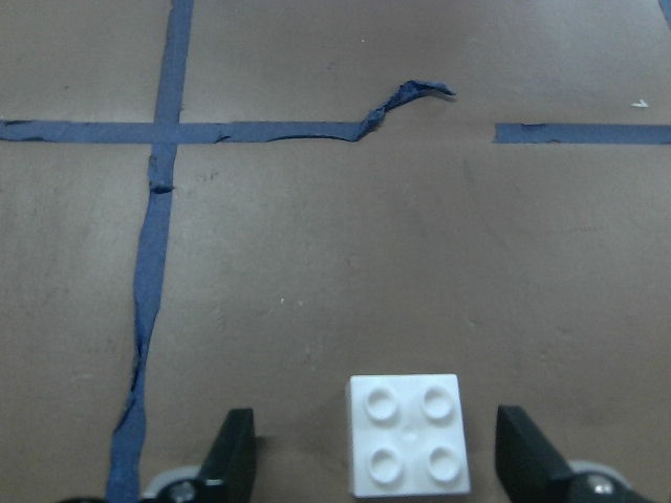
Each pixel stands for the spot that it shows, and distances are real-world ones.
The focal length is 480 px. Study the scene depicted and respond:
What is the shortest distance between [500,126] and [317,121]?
0.078 meters

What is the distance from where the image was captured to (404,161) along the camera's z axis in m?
0.197

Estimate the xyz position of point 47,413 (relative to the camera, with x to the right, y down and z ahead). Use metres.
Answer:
(-0.092, 0.052, 0.152)

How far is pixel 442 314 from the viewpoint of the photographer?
6.77 inches

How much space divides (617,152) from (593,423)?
11.4 cm

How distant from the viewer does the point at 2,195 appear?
0.594ft

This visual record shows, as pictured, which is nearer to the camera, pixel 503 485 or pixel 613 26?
pixel 503 485

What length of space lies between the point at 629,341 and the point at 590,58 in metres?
0.135

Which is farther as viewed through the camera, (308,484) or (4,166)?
(4,166)

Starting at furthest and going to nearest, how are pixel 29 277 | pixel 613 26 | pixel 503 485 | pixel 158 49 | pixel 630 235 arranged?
pixel 613 26 → pixel 158 49 → pixel 630 235 → pixel 29 277 → pixel 503 485

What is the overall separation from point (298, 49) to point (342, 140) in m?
0.053

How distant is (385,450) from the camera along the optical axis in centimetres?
13.4

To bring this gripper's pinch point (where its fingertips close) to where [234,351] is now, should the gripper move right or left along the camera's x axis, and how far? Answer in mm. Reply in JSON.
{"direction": "left", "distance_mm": 47}

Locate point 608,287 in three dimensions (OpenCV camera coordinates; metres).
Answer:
(0.099, 0.015, 0.180)

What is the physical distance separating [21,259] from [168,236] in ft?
0.167

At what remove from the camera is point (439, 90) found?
0.692 ft

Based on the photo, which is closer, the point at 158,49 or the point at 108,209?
the point at 108,209

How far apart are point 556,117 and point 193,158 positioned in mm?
155

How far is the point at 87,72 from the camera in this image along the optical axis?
0.206 metres

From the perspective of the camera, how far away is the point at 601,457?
0.156 meters

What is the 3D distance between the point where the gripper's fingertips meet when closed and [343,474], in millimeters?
17

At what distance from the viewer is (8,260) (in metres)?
0.171

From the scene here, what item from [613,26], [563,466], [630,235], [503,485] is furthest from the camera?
[613,26]

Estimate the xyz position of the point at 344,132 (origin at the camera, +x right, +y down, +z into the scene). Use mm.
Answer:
(1, -48, 201)

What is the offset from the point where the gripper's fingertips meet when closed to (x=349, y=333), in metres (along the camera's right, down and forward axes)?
(-0.008, -0.030, 0.008)

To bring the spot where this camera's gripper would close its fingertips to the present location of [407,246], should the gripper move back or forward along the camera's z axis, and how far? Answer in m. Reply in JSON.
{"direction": "forward", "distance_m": 0.022}

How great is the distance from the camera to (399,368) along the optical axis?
0.164m
